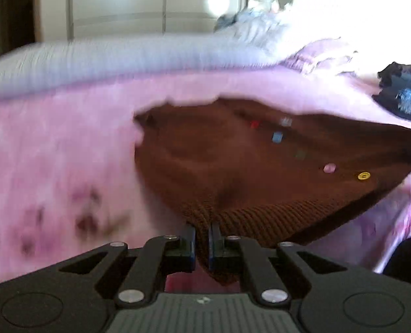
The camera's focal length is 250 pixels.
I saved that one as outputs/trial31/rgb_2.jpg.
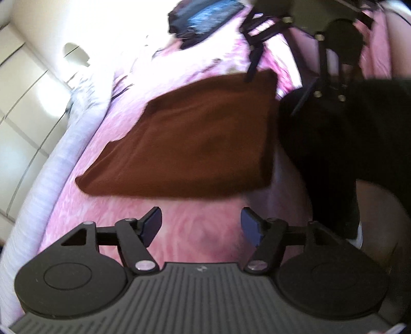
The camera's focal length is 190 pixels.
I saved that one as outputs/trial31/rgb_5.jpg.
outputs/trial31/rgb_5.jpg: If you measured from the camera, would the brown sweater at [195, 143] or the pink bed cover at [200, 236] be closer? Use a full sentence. Between the brown sweater at [195, 143] and the pink bed cover at [200, 236], the lens is nearest to the pink bed cover.
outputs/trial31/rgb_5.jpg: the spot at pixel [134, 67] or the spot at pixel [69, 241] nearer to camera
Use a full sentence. Of the two, the spot at pixel [134, 67] and the spot at pixel [69, 241], the one nearest the camera is the spot at pixel [69, 241].
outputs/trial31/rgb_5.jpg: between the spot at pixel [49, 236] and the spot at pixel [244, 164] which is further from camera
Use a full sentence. Seen from the camera, of the spot at pixel [49, 236] and the spot at pixel [244, 164] the further one is the spot at pixel [49, 236].
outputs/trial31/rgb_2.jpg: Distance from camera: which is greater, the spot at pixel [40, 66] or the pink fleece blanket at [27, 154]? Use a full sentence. Between the spot at pixel [40, 66] and the pink fleece blanket at [27, 154], the object deeper in the scene is the spot at pixel [40, 66].
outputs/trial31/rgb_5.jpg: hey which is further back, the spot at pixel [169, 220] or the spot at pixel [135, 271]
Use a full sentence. As for the spot at pixel [169, 220] and the spot at pixel [135, 271], the farther away is the spot at pixel [169, 220].
